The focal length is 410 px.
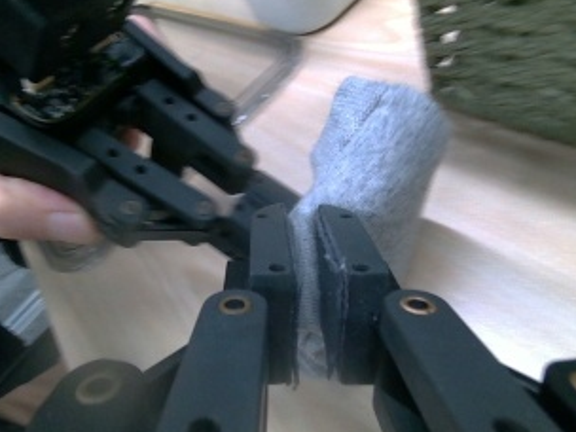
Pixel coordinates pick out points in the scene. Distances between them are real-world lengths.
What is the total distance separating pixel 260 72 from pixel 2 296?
1.516 metres

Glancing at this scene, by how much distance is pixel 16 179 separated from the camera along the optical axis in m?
0.133

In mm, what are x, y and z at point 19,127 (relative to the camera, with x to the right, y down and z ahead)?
(-83, -27, 122)

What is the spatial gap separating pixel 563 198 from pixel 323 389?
10.3 centimetres

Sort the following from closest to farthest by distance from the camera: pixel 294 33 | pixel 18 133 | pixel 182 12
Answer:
pixel 18 133 < pixel 294 33 < pixel 182 12

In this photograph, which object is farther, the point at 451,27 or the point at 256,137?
the point at 256,137

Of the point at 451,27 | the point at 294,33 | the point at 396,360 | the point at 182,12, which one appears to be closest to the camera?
the point at 396,360

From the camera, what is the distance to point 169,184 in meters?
0.133

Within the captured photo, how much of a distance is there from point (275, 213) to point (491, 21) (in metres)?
0.103

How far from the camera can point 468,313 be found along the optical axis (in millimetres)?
134

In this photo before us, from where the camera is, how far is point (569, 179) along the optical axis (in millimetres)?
146

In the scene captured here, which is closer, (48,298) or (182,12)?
(48,298)

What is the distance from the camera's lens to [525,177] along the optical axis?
6.01 inches

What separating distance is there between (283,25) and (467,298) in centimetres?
20.9

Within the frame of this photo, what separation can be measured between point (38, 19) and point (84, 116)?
1.31 inches

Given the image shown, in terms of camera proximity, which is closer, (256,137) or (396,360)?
(396,360)

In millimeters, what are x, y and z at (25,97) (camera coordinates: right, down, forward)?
(-83, -37, 124)

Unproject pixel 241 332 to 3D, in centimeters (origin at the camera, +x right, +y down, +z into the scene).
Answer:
(-0.7, 1.7, 6.0)

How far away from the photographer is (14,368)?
411 mm

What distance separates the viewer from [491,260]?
14.0 centimetres

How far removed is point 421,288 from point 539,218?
0.045 meters

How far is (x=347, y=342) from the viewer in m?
0.075

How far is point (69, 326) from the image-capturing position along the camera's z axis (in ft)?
0.650
